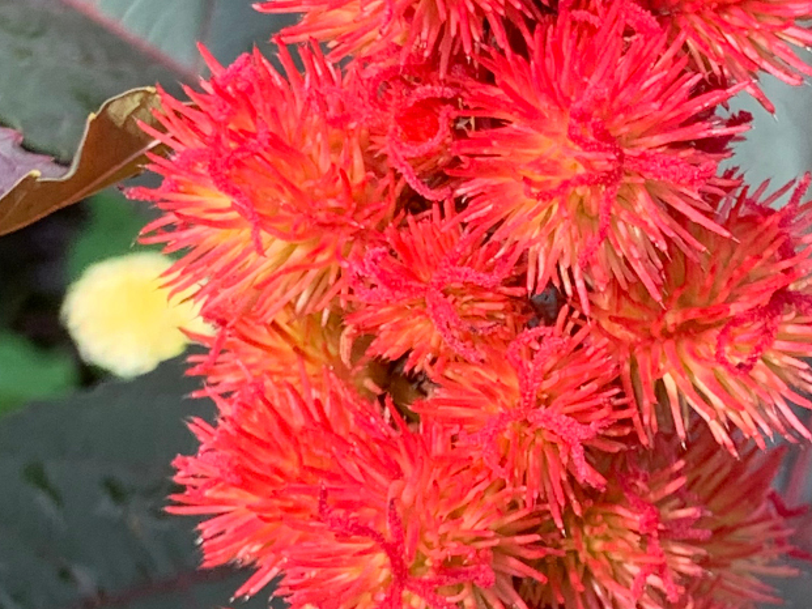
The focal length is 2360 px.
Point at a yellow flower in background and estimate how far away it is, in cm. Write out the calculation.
Pixel: (128, 312)
Opposite edges: (63, 298), (205, 331)
Size in the image = √((205 − 63)² + (331 − 298)²) = 146 px
True size ≈ 2.5 cm
Distance = focal length × true size ÷ size in the image = 2360 × 2.5 ÷ 146 = 40.4 cm
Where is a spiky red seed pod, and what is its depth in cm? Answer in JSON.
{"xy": [366, 531], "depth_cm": 19.8}
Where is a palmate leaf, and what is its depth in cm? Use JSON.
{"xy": [55, 565], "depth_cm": 27.3}
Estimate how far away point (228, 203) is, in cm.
20.6
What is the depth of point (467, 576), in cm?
19.9
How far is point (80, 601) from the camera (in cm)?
27.2
